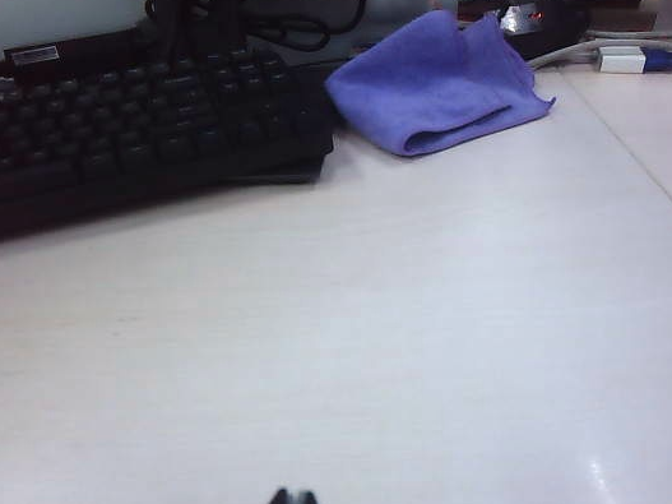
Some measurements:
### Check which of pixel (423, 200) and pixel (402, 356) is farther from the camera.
The more distant is pixel (423, 200).

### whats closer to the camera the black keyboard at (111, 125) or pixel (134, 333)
That's pixel (134, 333).

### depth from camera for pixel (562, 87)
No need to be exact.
The depth is 54 centimeters.

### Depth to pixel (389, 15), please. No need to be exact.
I'd say 56 centimeters.

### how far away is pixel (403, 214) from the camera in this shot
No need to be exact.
About 38 centimeters from the camera.

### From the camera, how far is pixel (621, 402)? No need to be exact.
About 25 centimeters from the camera.

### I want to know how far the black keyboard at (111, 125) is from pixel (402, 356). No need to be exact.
Roughly 26 centimeters.

